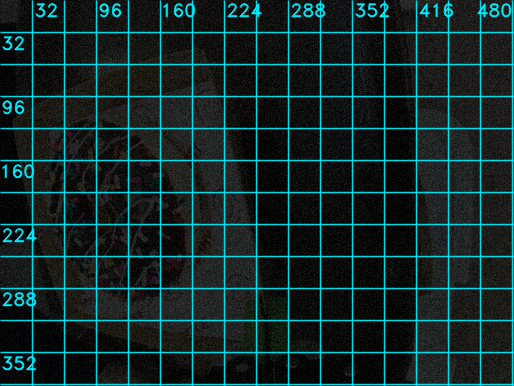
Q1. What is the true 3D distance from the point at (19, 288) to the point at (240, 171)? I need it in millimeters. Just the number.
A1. 2691

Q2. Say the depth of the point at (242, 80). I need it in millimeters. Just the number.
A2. 184

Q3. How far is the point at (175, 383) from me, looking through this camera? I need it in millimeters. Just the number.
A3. 95

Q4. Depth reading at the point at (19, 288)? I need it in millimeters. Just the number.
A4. 2164

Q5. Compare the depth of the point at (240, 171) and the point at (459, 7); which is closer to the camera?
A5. point at (240, 171)

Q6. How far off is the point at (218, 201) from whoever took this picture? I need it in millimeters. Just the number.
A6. 169

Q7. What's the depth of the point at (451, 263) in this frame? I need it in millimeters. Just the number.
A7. 352

